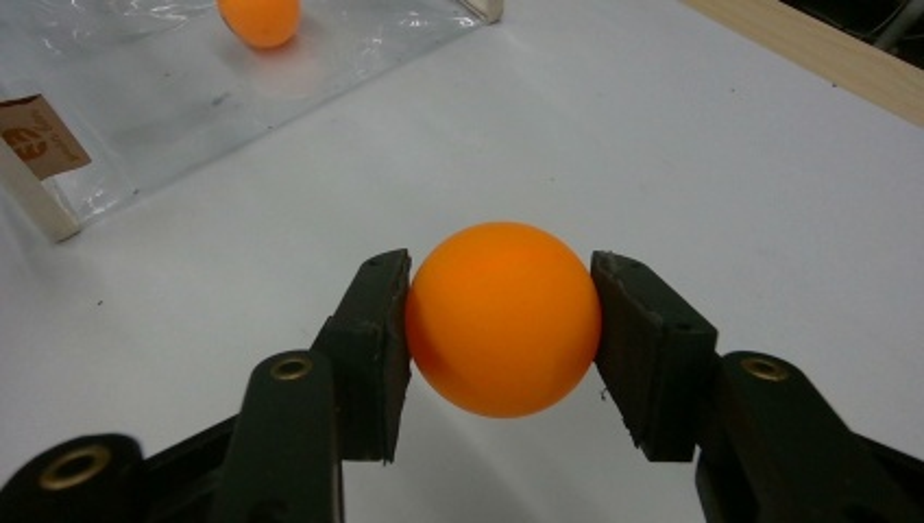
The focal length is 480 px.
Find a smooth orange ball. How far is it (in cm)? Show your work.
Pixel: (502, 312)
Opposite edges: (503, 223), (503, 417)
Apparent size = 417 − 223 = 194 px
Physical size ≈ 3.4 cm
Distance from the camera = focal length × physical size ÷ apparent size = 480 × 3.4 ÷ 194 = 8.4 cm
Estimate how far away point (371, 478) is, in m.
0.151
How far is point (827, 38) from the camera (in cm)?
32.2
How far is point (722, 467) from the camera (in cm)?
6.5
